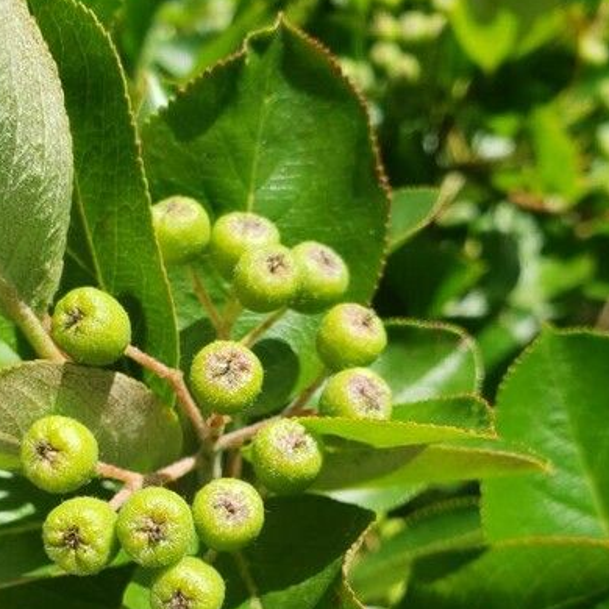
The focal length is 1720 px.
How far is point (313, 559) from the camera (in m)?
0.163
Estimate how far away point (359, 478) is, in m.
0.166
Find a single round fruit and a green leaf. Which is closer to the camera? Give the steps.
Single round fruit: pixel (80, 534), depth ≈ 15.2 cm
Green leaf: pixel (278, 150), depth ≈ 17.4 cm
Depths: 15.2 < 17.4
Closer: single round fruit
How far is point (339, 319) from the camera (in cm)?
16.6
